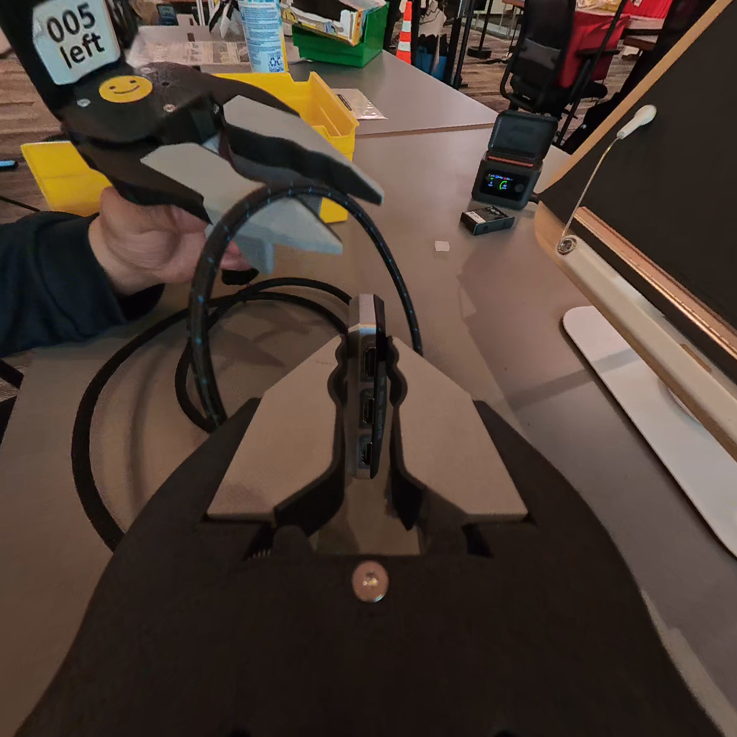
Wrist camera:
- Does pixel 20,86 or pixel 186,153 sit farther from the camera?
= pixel 20,86
- What's the z-distance of pixel 346,272 from the camera in inches?
= 13.0
- Pixel 646,318 is how far from pixel 20,86 in inches?
= 210.5
- Using depth, how far is pixel 647,417 from pixel 19,116 in inches?
= 176.7
